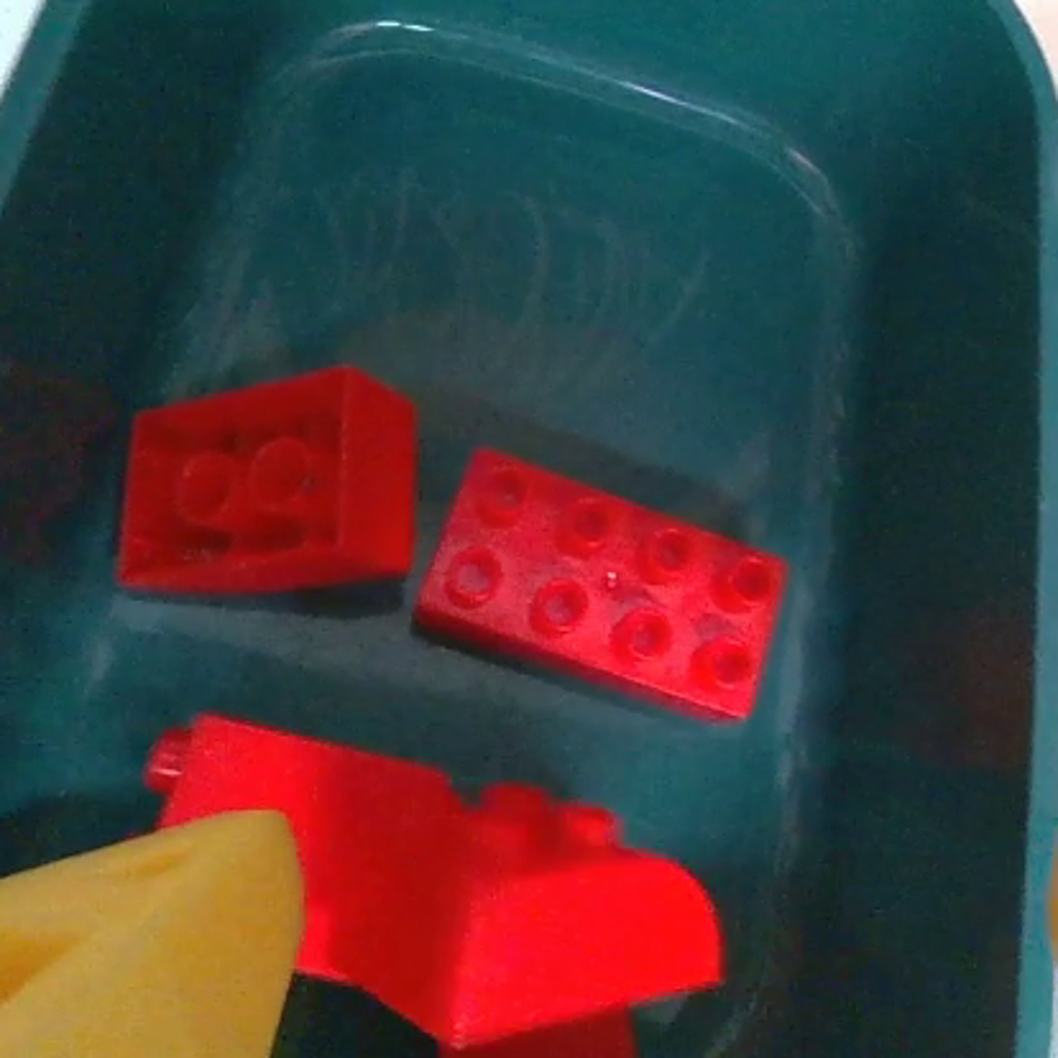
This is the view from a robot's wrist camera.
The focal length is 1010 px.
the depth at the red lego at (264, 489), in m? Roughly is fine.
Somewhere near 0.17 m.
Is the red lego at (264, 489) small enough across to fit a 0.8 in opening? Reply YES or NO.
NO.
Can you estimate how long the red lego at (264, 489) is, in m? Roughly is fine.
Roughly 0.05 m at its longest.
